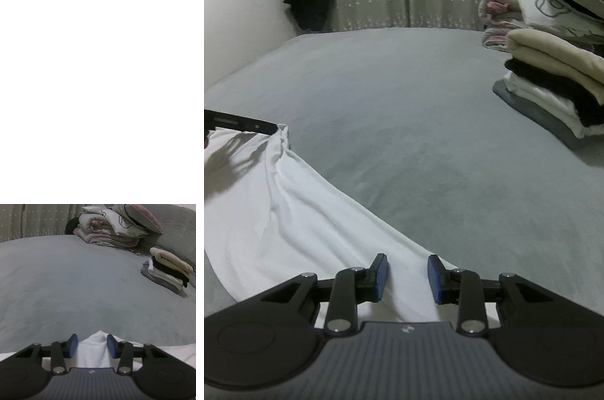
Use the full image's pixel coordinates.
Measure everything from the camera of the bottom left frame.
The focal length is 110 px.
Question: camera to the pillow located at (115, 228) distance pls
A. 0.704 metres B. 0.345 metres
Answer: A. 0.704 metres

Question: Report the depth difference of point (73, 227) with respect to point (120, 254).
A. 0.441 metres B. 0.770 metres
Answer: B. 0.770 metres

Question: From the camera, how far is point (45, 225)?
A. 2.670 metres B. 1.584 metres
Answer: B. 1.584 metres

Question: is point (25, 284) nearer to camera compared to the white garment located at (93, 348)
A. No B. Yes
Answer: A. No

